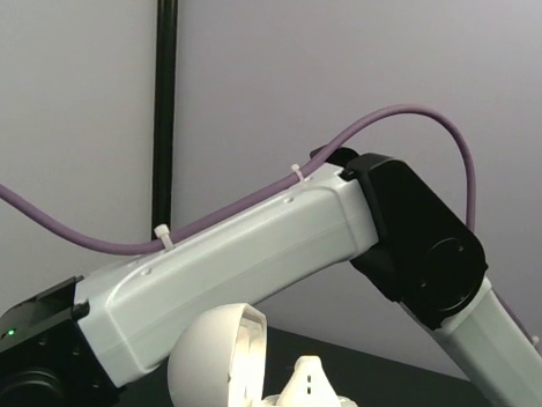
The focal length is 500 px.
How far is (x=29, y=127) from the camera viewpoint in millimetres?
793

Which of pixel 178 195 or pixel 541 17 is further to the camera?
pixel 178 195

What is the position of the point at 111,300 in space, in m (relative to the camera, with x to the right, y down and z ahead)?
(-0.084, 0.051, 0.275)

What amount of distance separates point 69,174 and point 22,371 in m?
0.663

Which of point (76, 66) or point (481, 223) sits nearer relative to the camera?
point (481, 223)

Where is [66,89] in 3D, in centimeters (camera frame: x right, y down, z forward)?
(-33.3, -18.7, 83.8)

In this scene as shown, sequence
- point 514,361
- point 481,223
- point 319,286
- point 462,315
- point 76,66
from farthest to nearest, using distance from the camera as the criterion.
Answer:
point 319,286 > point 76,66 > point 481,223 > point 514,361 > point 462,315

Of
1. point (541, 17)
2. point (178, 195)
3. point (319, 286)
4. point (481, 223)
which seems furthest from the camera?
point (178, 195)

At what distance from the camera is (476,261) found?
12.64 inches

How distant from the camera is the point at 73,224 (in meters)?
0.897

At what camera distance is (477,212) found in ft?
2.537

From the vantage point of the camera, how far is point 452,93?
2.517 feet

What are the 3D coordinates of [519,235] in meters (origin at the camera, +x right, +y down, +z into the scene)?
(0.383, 0.049, 0.749)

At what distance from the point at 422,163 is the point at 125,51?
572 mm

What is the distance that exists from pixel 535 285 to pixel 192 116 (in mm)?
691

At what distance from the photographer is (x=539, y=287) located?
745 millimetres

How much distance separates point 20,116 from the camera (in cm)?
77.7

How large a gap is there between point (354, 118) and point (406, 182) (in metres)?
0.578

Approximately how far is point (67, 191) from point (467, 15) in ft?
2.331

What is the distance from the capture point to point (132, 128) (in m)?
0.981

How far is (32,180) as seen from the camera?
815mm

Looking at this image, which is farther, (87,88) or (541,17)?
(87,88)

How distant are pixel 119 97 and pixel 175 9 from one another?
21.3cm
